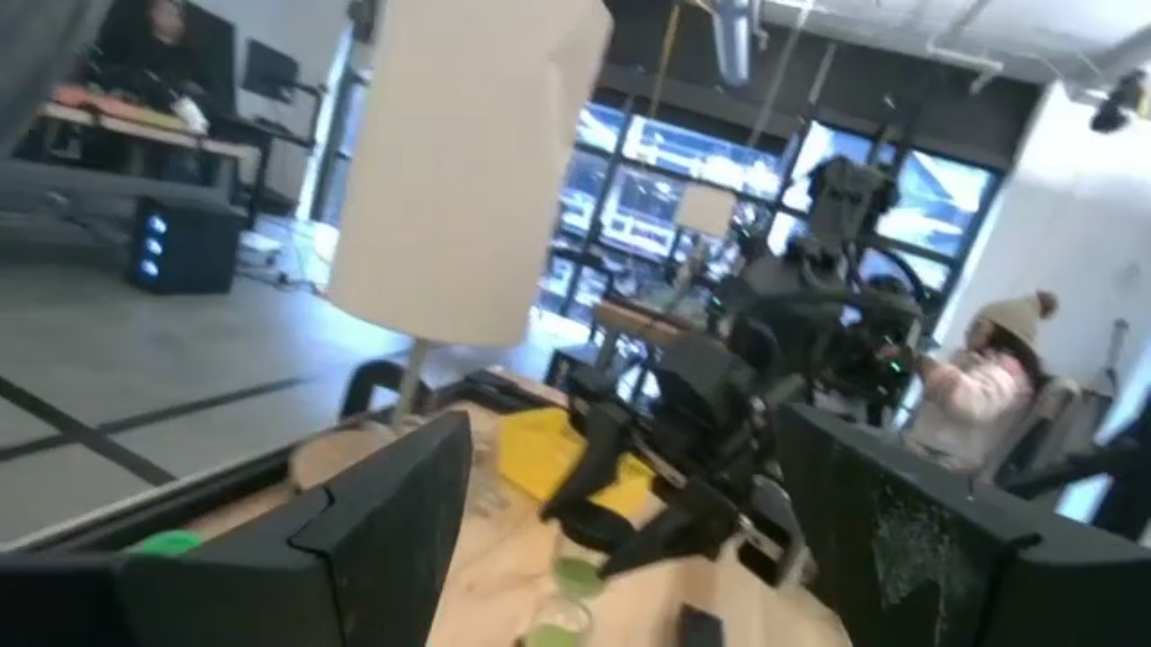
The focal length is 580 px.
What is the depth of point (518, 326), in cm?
44.0
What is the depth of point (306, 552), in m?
0.057
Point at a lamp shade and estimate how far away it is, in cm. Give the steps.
Position in the image: (486, 72)
Endpoints: (358, 139), (561, 179)
Size in the image = √((561 − 358)² + (179 − 139)²) = 207 px
Actual size ≈ 13.9 cm
Depth = focal length × actual size / size in the image = 580 × 13.9 / 207 = 38.9 cm
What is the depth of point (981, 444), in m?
1.928
